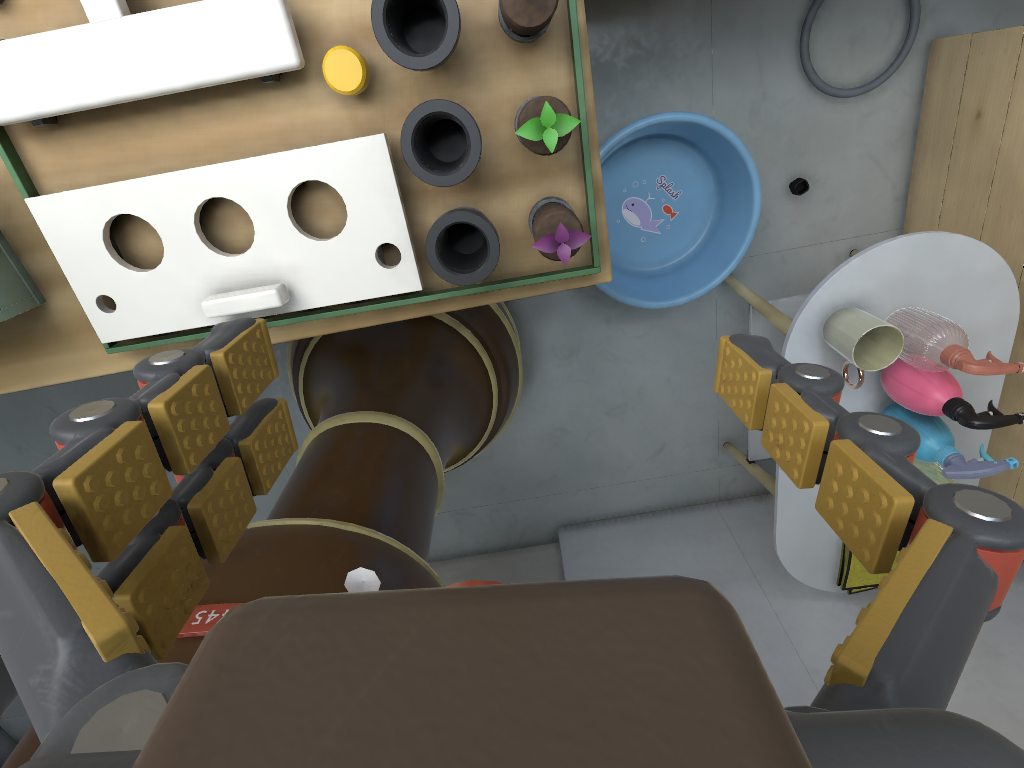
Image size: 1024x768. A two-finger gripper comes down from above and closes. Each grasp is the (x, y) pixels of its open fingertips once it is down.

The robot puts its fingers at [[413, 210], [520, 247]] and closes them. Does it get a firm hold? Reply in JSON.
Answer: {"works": true}

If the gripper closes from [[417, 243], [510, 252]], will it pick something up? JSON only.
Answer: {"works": true}

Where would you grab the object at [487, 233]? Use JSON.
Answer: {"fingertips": [[416, 225], [512, 253]]}

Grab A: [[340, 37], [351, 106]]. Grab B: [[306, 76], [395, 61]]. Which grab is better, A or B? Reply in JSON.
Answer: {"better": "A", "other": "blocked"}

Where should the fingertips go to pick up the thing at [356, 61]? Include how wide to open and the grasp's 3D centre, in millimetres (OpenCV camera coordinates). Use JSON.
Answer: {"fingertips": [[312, 22], [386, 119]], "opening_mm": 71, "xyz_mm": [-109, -211, 371]}

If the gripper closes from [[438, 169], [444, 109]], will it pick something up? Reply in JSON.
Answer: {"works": false, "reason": "too_narrow"}

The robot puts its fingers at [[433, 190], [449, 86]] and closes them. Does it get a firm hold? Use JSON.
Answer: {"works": true}

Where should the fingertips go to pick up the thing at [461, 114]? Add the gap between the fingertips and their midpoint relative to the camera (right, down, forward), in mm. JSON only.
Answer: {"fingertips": [[416, 87], [471, 190]], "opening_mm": 74, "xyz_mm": [-46, -167, 379]}

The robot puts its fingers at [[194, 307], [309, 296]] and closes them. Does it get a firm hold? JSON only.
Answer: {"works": true}

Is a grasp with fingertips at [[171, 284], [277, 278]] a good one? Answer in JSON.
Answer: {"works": false, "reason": "finger_hits_object"}

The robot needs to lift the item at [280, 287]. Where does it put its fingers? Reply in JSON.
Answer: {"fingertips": [[240, 273], [258, 317]]}

